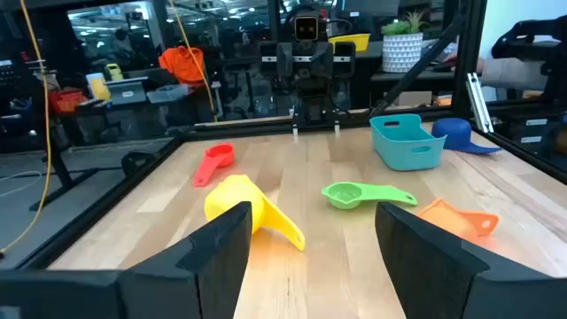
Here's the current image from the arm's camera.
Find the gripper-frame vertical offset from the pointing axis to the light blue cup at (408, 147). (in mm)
85 mm down

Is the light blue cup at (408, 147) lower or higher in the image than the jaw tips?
higher

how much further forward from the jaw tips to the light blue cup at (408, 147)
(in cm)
36.6 cm

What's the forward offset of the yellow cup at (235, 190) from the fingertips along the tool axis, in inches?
8.6 in

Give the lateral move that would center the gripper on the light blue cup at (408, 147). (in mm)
196 mm to the right

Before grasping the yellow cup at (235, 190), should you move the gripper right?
no

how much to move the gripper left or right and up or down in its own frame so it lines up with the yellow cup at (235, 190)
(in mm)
73 mm to the left; 96 mm down

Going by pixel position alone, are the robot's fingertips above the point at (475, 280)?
yes

